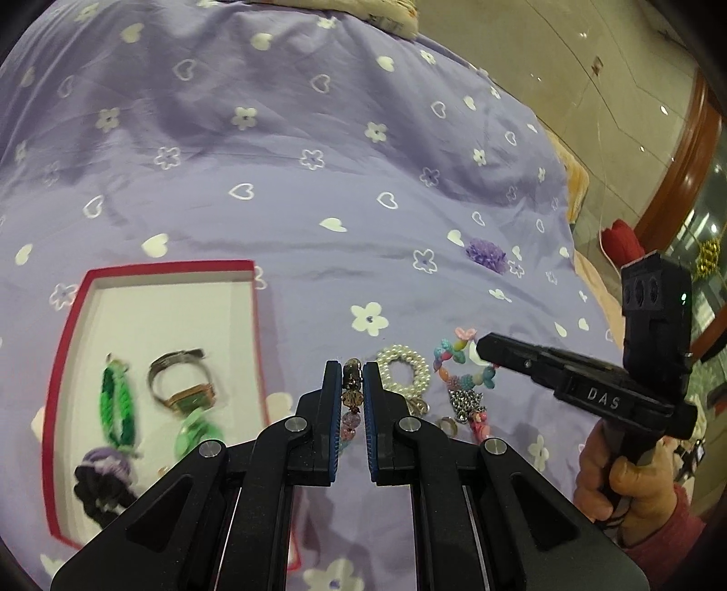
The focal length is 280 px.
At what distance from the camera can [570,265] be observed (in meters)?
0.660

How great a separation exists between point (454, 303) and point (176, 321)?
0.337 m

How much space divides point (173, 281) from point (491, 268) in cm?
47.0

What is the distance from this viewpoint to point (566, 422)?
0.870 feet

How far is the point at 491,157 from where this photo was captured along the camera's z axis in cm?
53.0

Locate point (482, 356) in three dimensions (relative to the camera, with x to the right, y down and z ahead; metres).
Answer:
(0.092, 0.040, 0.178)

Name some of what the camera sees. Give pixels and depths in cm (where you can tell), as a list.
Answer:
- green braided band (117,409)
- pearl bracelet (404,371)
- purple bedspread (272,181): 39.0 cm
- box (220,318): 25.9 cm
- small ring (448,425)
- watch (181,384)

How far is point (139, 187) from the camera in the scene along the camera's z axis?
0.298 m

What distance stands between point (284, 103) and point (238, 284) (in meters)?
0.331

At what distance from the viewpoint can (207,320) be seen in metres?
0.254

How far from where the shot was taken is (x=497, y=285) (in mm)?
423

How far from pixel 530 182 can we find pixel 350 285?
2.006 feet

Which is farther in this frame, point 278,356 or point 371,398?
point 278,356

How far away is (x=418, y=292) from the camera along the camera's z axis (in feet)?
1.171

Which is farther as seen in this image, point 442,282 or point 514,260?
point 514,260

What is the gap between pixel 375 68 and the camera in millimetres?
394

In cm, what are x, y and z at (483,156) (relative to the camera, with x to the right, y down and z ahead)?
(30.0, -32.3, 52.3)

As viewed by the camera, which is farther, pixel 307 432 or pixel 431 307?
pixel 431 307
